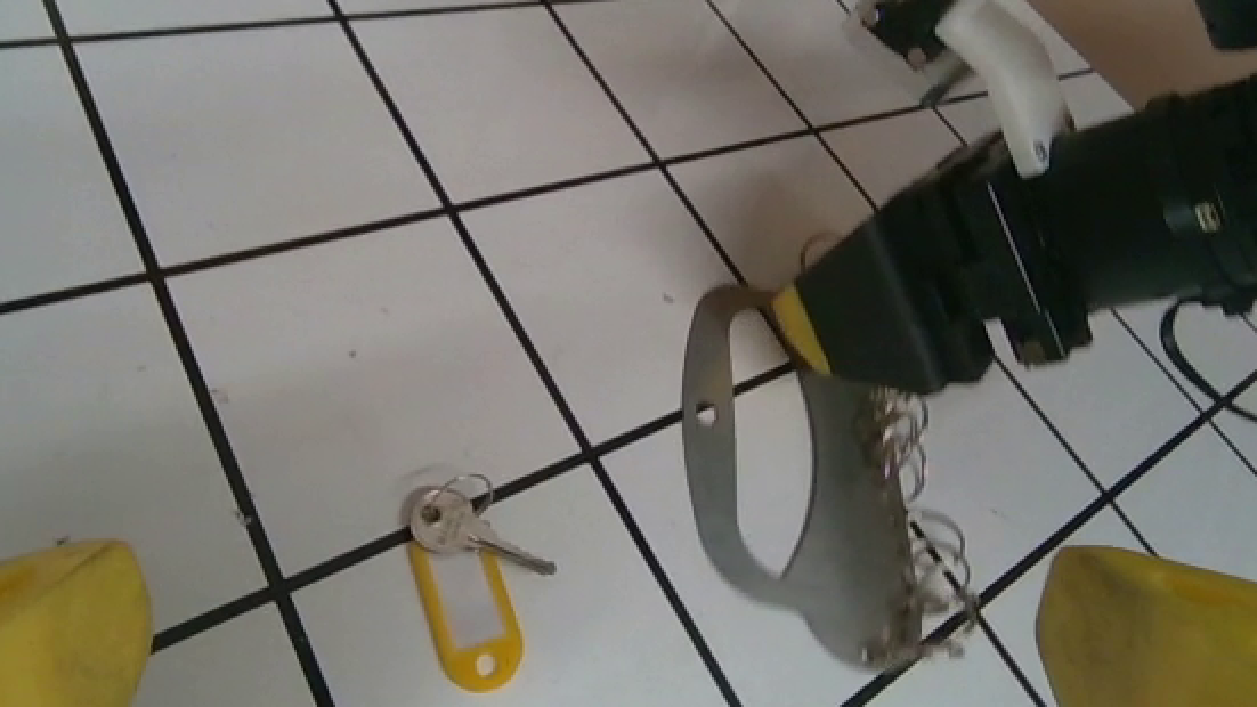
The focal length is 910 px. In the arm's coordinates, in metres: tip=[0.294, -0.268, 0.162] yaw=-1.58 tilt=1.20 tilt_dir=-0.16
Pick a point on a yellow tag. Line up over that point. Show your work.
Yellow tag: at (466, 612)
Where the gripper would land: below the image
Offset right in the image ≈ 0.026 m
Offset up in the image ≈ 0.051 m
Image right, in the arm's axes = (cos(yaw), sin(yaw)) = (cos(-1.58), sin(-1.58)) = (-0.009, -1.000)
Image up, in the arm's axes = (-sin(yaw), cos(yaw)) = (1.000, -0.009)
Move = offset right * image right + offset up * image up = 0.026 * (-0.009, -1.000) + 0.051 * (1.000, -0.009) = (0.051, -0.026) m
Goal = tip + move = (0.294, -0.268) + (0.051, -0.026) = (0.345, -0.294) m
Length of the move = sqrt(0.051^2 + (-0.026)^2) = 0.057 m
Already lined up (within 0.02 m)? 0.057 >= 0.02, so no
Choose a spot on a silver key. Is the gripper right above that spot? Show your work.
Silver key: at (452, 518)
Where the gripper would land: below the image
Offset right in the image ≈ 0.018 m
Offset up in the image ≈ 0.074 m
Image right, in the arm's axes = (cos(yaw), sin(yaw)) = (cos(-1.58), sin(-1.58)) = (-0.009, -1.000)
Image up, in the arm's axes = (-sin(yaw), cos(yaw)) = (1.000, -0.009)
Move = offset right * image right + offset up * image up = 0.018 * (-0.009, -1.000) + 0.074 * (1.000, -0.009) = (0.074, -0.019) m
Goal = tip + move = (0.294, -0.268) + (0.074, -0.019) = (0.368, -0.287) m
Length of the move = sqrt(0.074^2 + (-0.019)^2) = 0.076 m
Lined up (within 0.02 m)? 0.076 >= 0.02, so no
